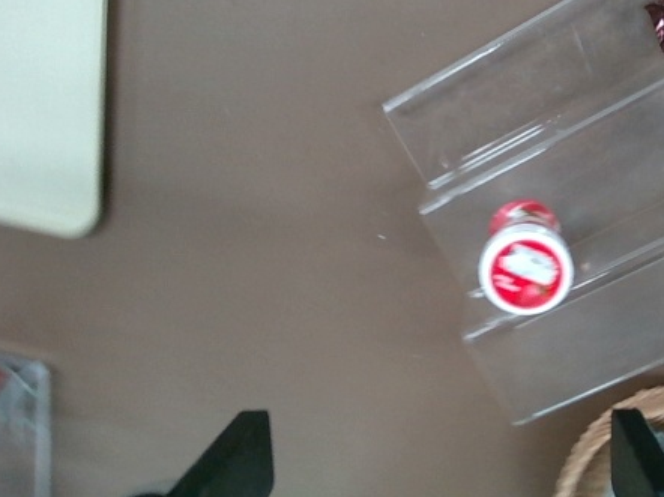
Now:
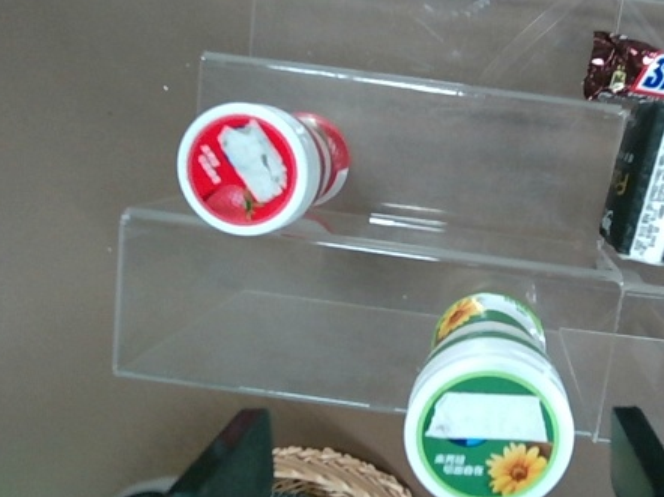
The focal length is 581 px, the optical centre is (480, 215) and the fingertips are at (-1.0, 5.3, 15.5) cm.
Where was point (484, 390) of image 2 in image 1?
out of view
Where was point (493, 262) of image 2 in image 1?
out of view
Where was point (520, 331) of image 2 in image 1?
out of view
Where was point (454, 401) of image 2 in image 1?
out of view
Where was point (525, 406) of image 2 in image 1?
out of view
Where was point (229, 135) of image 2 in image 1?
[507, 261]
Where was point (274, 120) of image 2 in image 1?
[524, 236]
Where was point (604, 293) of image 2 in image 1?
out of view
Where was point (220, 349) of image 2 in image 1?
[567, 376]
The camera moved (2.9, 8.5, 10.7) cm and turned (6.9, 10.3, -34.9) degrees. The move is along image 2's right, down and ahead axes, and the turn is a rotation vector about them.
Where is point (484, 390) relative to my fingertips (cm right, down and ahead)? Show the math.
Match in image 1: out of view, so can't triangulate
Depth ~ 18.3 cm
Right of the camera = (x - centre x) * depth / focal length = (484 - 480) * 18.3 / 581 = 0.1 cm
Down from the camera = (y - centre y) * depth / focal length = (390 - 215) * 18.3 / 581 = 5.5 cm
From the fingertips = (right, down, depth) - fingertips = (0.1, 5.5, 18.3) - (-1.0, 5.3, 15.5) = (1.1, 0.2, 2.8) cm
Would the fingertips close on that exact spot? no
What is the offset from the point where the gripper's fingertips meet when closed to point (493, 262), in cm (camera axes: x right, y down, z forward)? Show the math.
Match in image 1: out of view, so can't triangulate
Depth ~ 26.6 cm
Right of the camera = (x - centre x) * depth / focal length = (493 - 480) * 26.6 / 581 = 0.6 cm
Down from the camera = (y - centre y) * depth / focal length = (262 - 215) * 26.6 / 581 = 2.2 cm
From the fingertips = (right, down, depth) - fingertips = (0.6, 2.2, 26.6) - (-1.0, 5.3, 15.5) = (1.6, -3.1, 11.1) cm
Would the fingertips close on that exact spot? no
